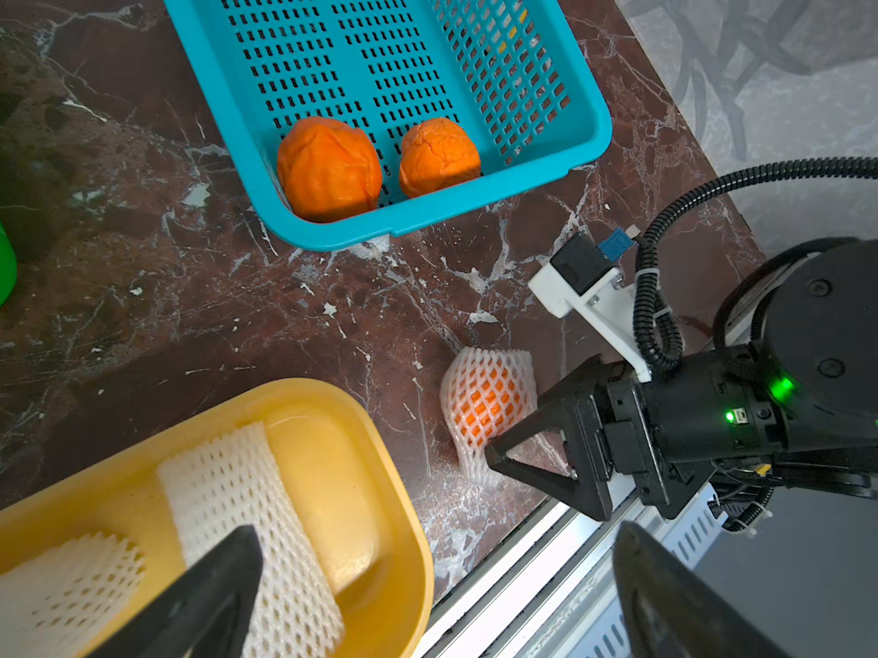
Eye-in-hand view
### The white bracket at (596, 307), relative to the gripper: left side or right side? Use a full sentence.
Relative to the gripper, the white bracket at (596, 307) is on the right.

### What's the remaining forward stroke to the white bracket at (596, 307)? Measure in cm. No need to be exact. Use a full sentence.
Along the tool axis, the white bracket at (596, 307) sits beyond the tool tip by 14 centimetres.

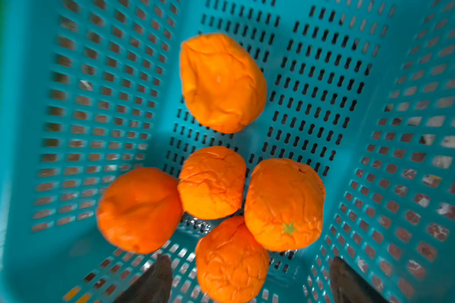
### The blue basket at (442, 83), relative to the gripper: left side or right side? Use a full sentence.
Relative to the gripper, the blue basket at (442, 83) is on the right.

### What's the remaining forward stroke to the blue basket at (442, 83)? Measure in cm. No need to be exact. Use a full sentence.
Along the tool axis, the blue basket at (442, 83) sits beyond the tool tip by 5 centimetres.

